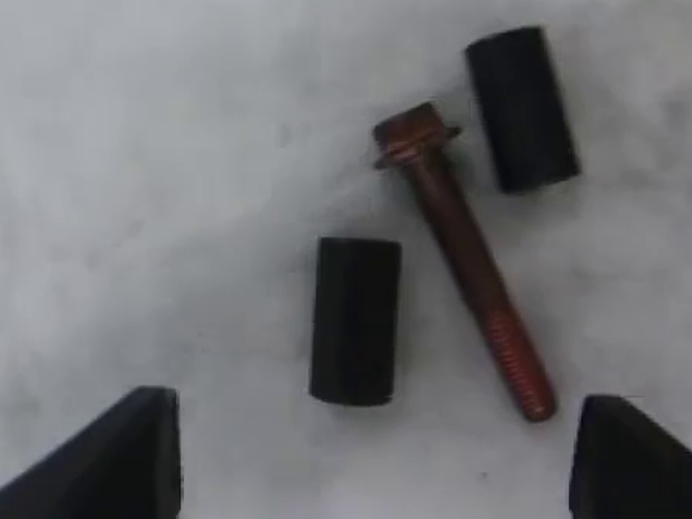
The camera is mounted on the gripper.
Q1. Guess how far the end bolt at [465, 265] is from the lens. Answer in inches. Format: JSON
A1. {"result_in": 6.6}

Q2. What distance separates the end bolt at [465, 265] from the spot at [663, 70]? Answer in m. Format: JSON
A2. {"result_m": 0.070}

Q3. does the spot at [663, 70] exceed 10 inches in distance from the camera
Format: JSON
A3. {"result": false}

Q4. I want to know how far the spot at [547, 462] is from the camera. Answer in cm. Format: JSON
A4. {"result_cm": 17.8}

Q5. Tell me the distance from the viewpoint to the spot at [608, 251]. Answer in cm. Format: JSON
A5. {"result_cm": 18.0}

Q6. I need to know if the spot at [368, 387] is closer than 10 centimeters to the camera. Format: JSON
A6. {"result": false}

